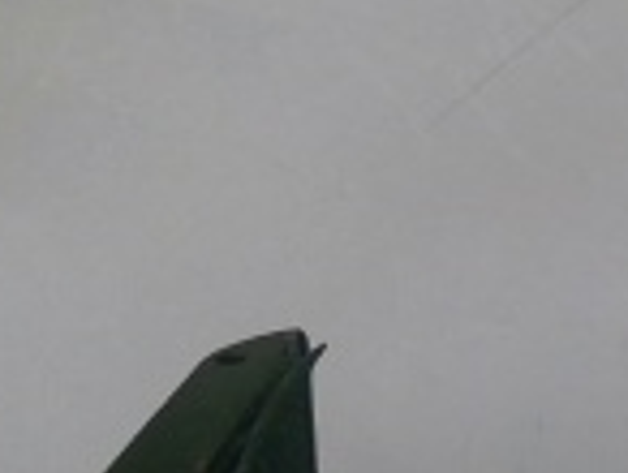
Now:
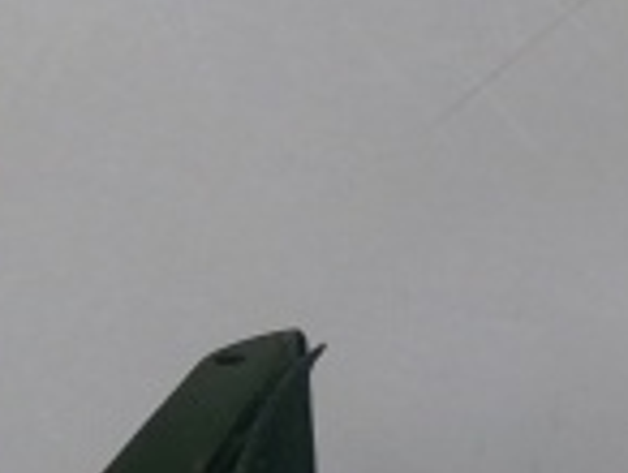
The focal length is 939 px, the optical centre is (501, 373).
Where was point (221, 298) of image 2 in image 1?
[214, 304]
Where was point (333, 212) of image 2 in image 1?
[324, 219]
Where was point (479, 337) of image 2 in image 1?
[469, 340]
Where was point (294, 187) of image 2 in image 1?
[286, 194]
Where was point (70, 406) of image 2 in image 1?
[66, 410]
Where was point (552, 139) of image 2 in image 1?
[540, 146]
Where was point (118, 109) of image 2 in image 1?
[111, 118]
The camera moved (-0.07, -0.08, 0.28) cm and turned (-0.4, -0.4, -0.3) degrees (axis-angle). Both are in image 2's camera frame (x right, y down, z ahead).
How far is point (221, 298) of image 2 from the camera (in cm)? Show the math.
Match in image 1: (214, 304)
Lens distortion: small
Corrected for the turn = (214, 304) rotated by (0.4, 0.4, 0.3) degrees = (221, 296)
Shift in y = 296 − 298 = -2 px, too small to triangulate
Depth ≈ 18.2 cm
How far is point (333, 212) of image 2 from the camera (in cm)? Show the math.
Match in image 1: (324, 219)
Lens distortion: small
Corrected for the turn = (324, 219) rotated by (0.4, 0.4, 0.3) degrees = (331, 212)
Shift in x = 331 − 333 = -2 px, too small to triangulate
Depth ≈ 19.6 cm
